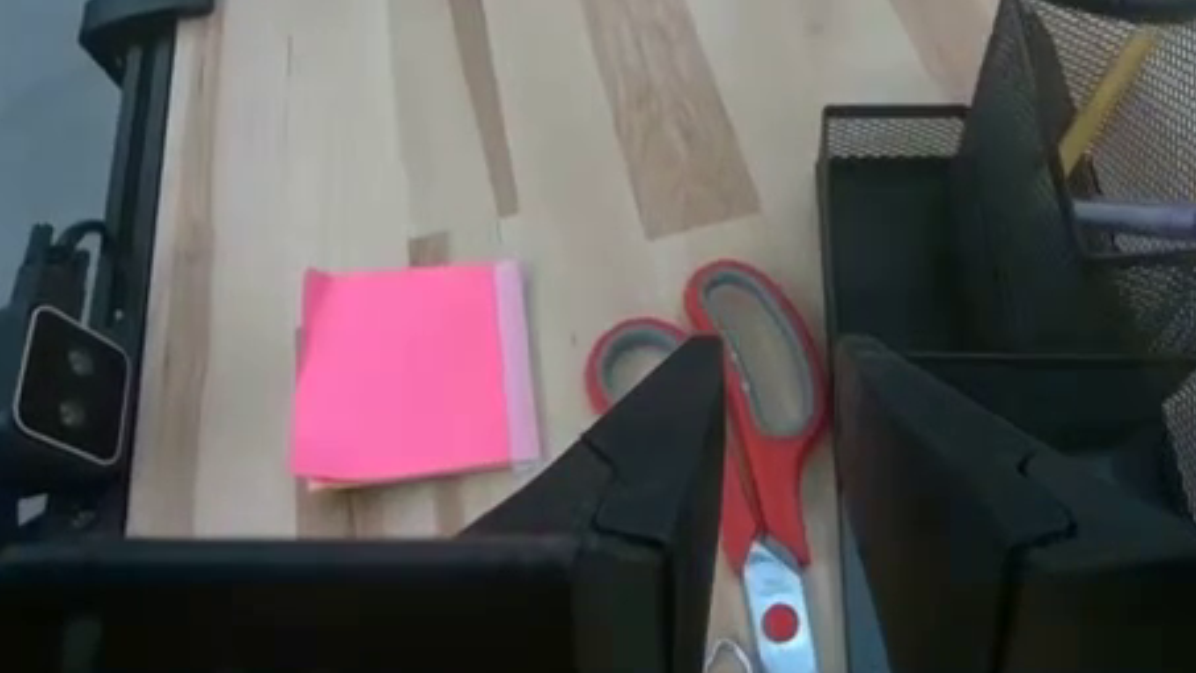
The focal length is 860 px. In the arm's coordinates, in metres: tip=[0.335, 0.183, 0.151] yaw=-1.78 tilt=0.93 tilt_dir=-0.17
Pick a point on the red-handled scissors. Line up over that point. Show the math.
Red-handled scissors: pixel (764, 534)
Where the gripper would land: (762, 592)
Offset right in the picture ~ 0.001 m
Offset up in the picture ~ 0.016 m
Picture right, in the arm's axes = (cos(yaw), sin(yaw)) = (cos(-1.78), sin(-1.78)) = (-0.208, -0.978)
Picture up, in the arm's axes = (-sin(yaw), cos(yaw)) = (0.978, -0.208)
Move = offset right * picture right + offset up * picture up = 0.001 * (-0.208, -0.978) + 0.016 * (0.978, -0.208) = (0.015, -0.004) m
New position = tip + move = (0.335, 0.183) + (0.015, -0.004) = (0.350, 0.179) m
Length of the move = sqrt(0.015**2 + (-0.004)**2) = 0.016 m
Lined up to begin with (within 0.02 m)? 0.016 < 0.02, so yes
